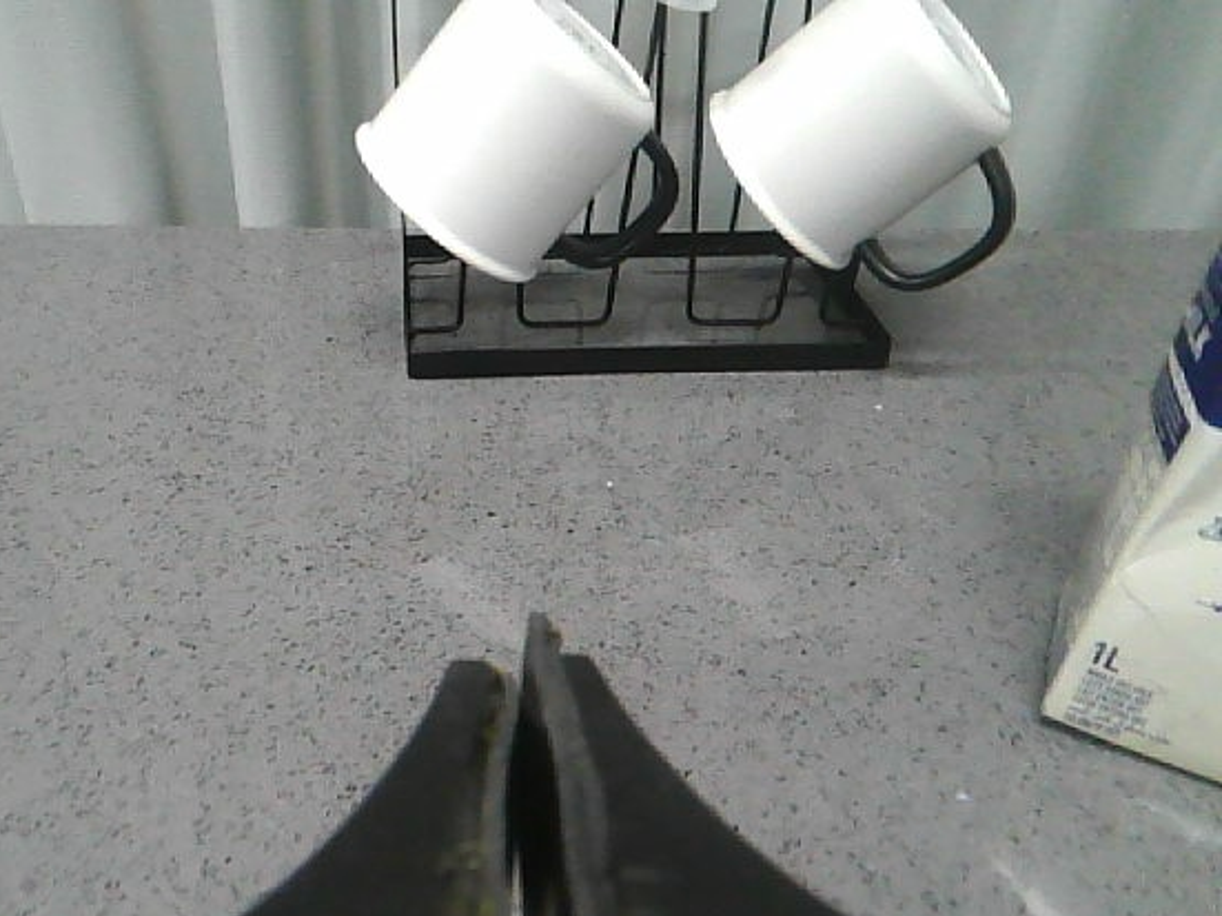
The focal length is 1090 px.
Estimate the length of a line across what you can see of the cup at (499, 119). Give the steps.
Actual span ≈ 12.3 cm
Endpoints: (428, 49), (631, 251)
Span in pixels = √((631 − 428)² + (251 − 49)²) = 286 px
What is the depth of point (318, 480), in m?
0.436
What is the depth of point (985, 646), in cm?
37.1
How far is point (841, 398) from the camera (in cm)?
49.9
